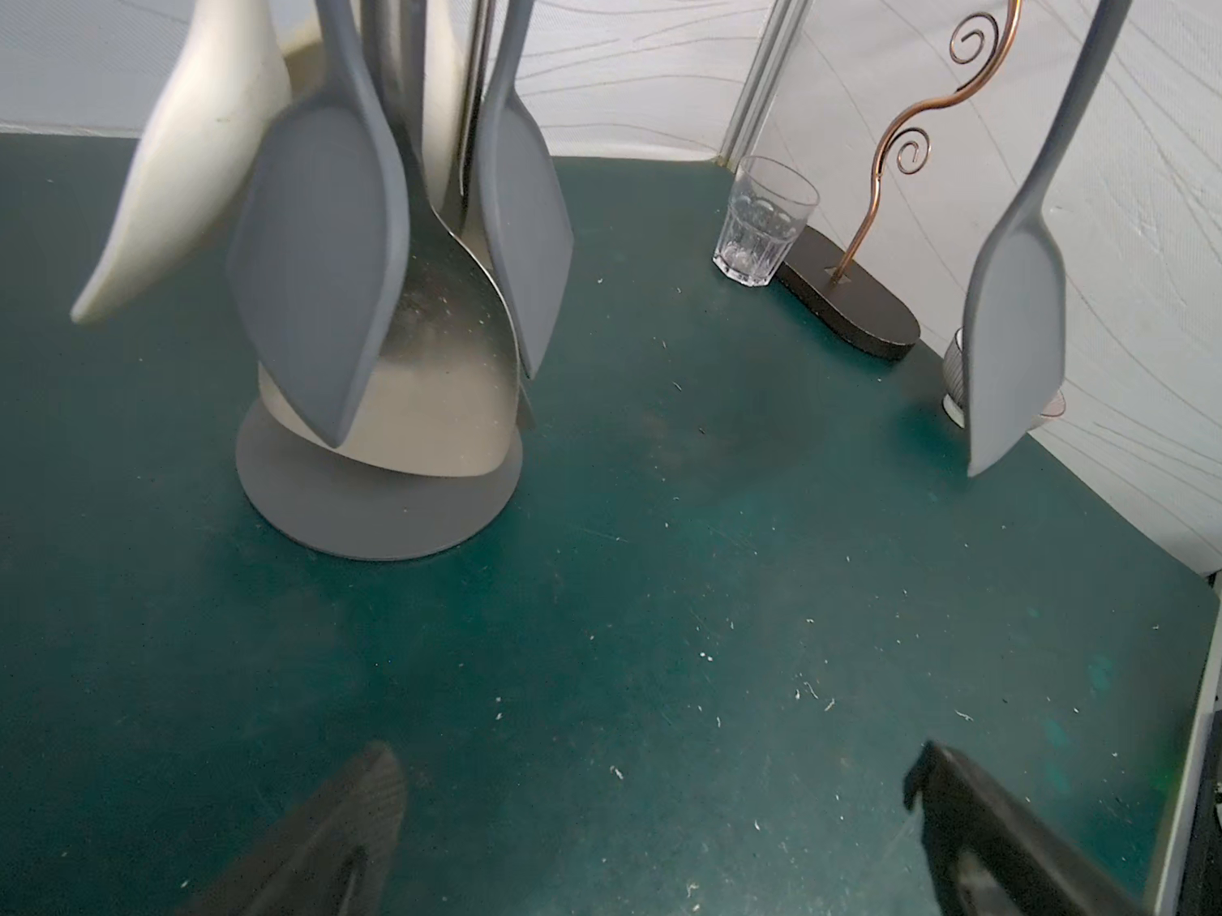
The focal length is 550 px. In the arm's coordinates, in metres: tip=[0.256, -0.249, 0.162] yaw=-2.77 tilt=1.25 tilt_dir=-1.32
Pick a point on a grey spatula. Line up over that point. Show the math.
Grey spatula: at (1017, 326)
Spot straight below the gripper: (525, 904)
Gap right in the picture: about 0.147 m
Gap up in the picture: about 0.164 m
Picture right, in the arm's axes = (cos(yaw), sin(yaw)) = (cos(-2.77), sin(-2.77)) = (-0.932, -0.363)
Picture up, in the arm's axes = (-sin(yaw), cos(yaw)) = (0.363, -0.932)
Move = gap right * picture right + gap up * picture up = 0.147 * (-0.932, -0.363) + 0.164 * (0.363, -0.932) = (-0.077, -0.206) m
Goal = tip + move = (0.256, -0.249) + (-0.077, -0.206) = (0.179, -0.455) m
Distance to move = sqrt((-0.077)^2 + (-0.206)^2) = 0.220 m
Already lined up (within 0.02 m)? 0.220 >= 0.02, so no
